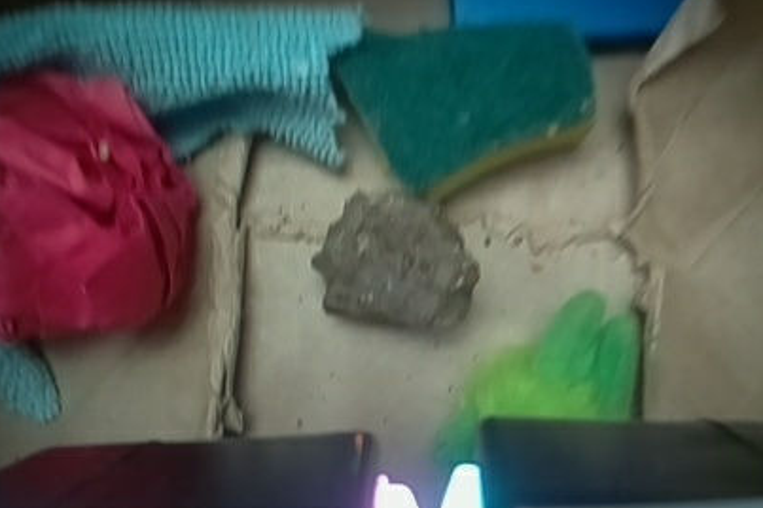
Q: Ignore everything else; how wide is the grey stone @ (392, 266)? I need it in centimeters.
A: About 3.8cm across.
